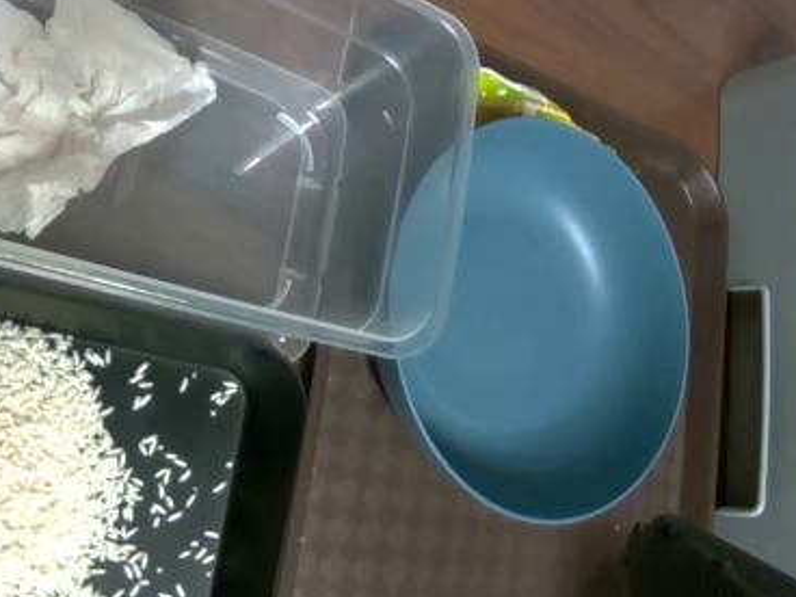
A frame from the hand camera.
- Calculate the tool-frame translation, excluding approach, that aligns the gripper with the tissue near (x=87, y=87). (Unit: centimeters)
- Move the gripper 8.2 centimeters left and 2.8 centimeters up.
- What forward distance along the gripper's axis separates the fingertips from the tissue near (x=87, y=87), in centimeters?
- 21.0 centimeters ahead.
